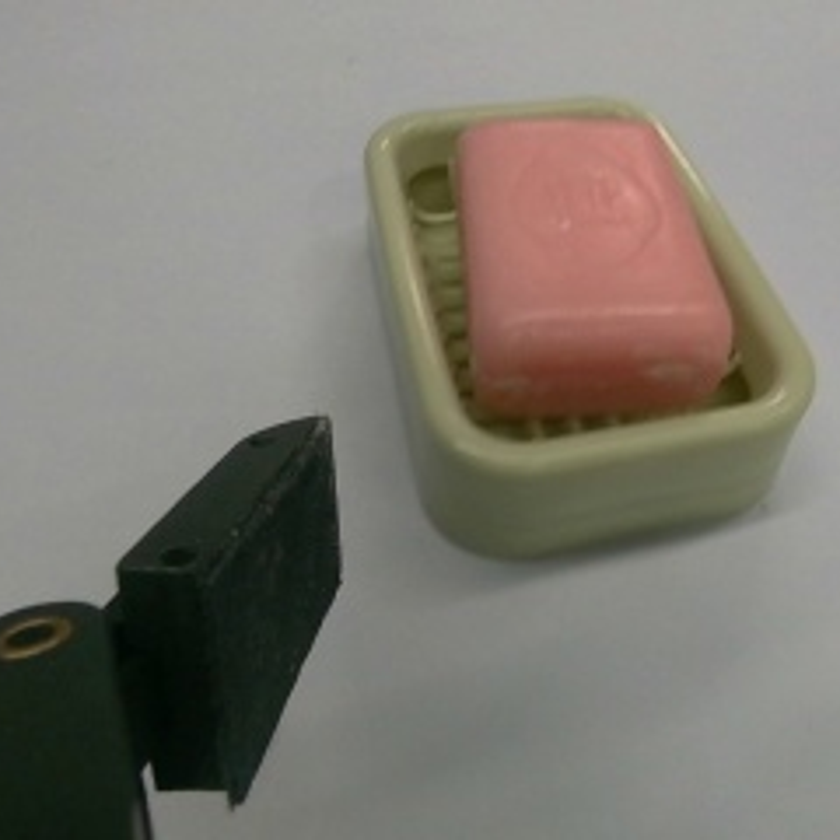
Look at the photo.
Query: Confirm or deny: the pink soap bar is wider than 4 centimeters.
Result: yep
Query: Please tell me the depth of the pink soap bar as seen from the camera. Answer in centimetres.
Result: 15
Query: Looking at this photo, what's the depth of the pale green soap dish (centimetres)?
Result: 15
